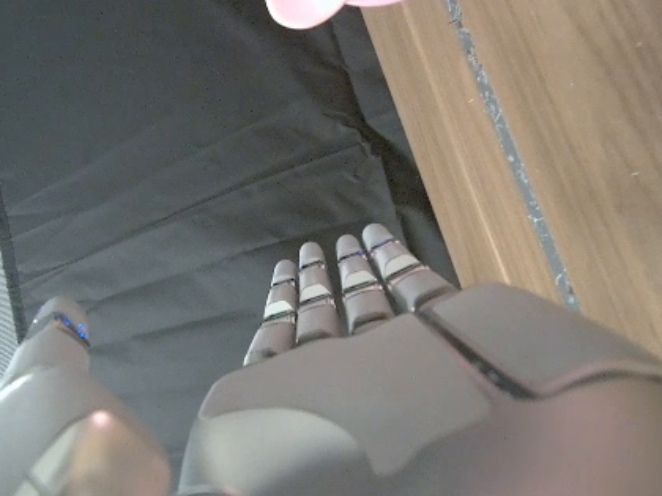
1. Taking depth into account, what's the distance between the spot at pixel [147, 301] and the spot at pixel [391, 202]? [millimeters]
456 millimeters
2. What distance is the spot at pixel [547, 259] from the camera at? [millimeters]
301 millimeters
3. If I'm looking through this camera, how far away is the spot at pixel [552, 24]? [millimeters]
215 millimeters
